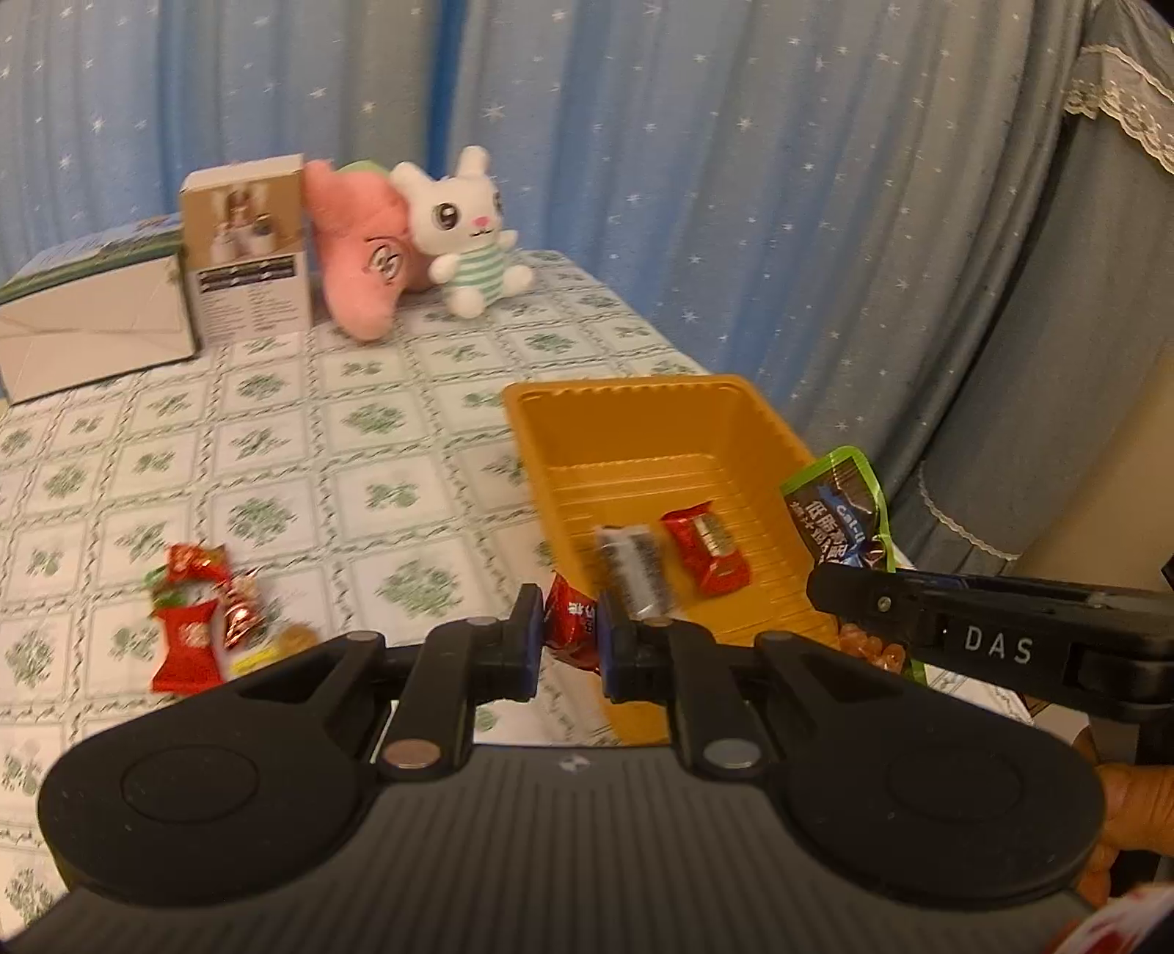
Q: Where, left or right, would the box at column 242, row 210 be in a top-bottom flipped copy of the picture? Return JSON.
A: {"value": "left"}
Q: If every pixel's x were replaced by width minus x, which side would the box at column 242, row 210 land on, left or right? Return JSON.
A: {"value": "right"}
